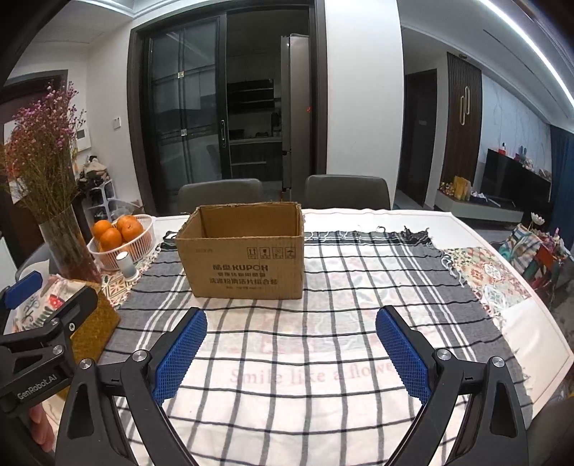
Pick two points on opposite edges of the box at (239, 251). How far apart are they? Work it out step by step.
Real span ~ 20.4 cm
Edges: (239, 204), (239, 298)
Apparent span = 298 - 204 = 94 px
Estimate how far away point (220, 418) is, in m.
0.229
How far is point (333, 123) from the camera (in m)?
1.348
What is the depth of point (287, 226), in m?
0.504
